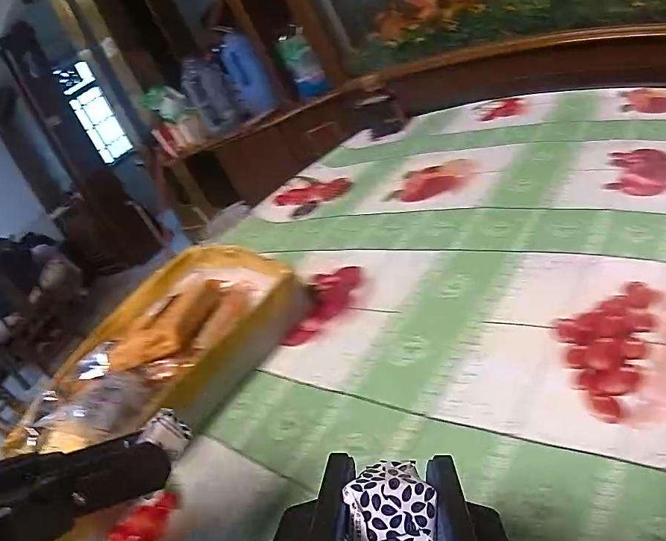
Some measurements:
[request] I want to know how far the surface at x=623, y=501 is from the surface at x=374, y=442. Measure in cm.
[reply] Close to 12.2 centimetres.
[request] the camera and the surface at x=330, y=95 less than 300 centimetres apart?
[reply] Yes
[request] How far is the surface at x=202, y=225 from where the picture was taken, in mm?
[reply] 2384 millimetres, roughly.
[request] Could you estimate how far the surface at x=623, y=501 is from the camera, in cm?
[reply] Maybe 13.0 centimetres.
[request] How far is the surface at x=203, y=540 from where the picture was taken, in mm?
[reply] Looks like 208 millimetres.
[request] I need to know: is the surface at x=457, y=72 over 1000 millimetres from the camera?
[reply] Yes
